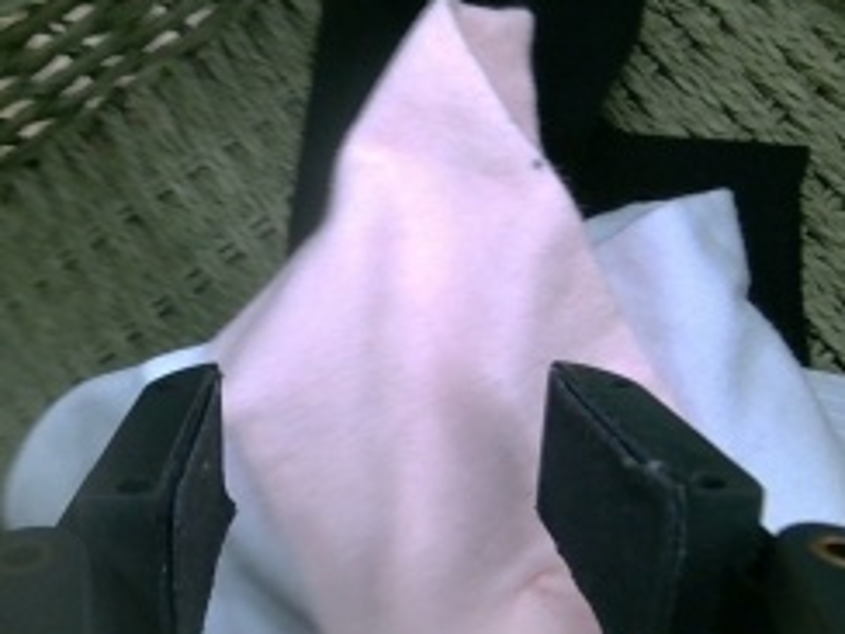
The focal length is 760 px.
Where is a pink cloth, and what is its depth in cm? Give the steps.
Position in the image: (393, 348)
Edges: (241, 473), (629, 335)
Span in pixels = sqrt((629 - 241)**2 + (473 - 335)**2) = 412 px
True span ~ 7.5 cm
Distance = focal length * true span / span in pixels = 760 * 7.5 / 412 = 13.8 cm
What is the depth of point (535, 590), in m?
0.139
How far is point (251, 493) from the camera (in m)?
0.144
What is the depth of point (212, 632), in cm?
15.8
